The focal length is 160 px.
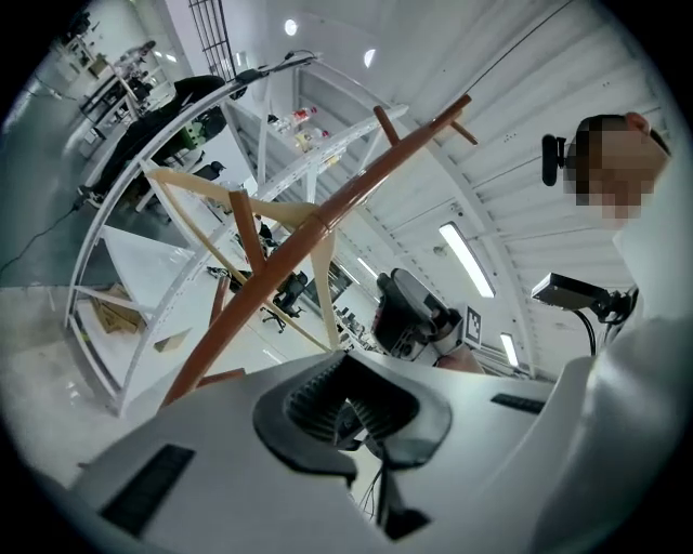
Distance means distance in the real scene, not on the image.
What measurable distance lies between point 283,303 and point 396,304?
2.841 m

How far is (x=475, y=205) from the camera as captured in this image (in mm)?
1298

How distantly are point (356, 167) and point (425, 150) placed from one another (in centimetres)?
89.3

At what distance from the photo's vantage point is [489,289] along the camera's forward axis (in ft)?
5.297

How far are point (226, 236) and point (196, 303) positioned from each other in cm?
60.7

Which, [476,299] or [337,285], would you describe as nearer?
[476,299]

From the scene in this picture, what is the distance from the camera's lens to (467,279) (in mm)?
2400

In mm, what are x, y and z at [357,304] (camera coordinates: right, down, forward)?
(386, 867, 4741)

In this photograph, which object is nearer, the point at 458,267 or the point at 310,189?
the point at 310,189

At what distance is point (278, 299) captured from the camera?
2.868 meters

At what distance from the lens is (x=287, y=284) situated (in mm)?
2918

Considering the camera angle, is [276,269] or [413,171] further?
[413,171]

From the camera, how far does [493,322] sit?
2527 millimetres

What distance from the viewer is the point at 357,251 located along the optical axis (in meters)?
4.774

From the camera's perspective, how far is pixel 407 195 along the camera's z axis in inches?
82.28

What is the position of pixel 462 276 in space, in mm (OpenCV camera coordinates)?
(2021, 23, 2448)

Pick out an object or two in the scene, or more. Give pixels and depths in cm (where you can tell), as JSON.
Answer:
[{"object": "pole", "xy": [315, 233], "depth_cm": 18.1}, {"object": "hanger", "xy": [196, 187]}]

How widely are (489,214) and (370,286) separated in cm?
364.1
